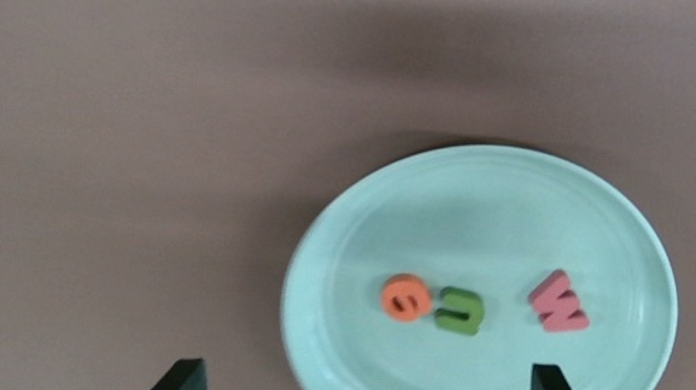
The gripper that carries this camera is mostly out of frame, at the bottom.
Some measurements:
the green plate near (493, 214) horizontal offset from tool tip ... right: 5.4cm
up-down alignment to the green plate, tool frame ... up: 2.6cm
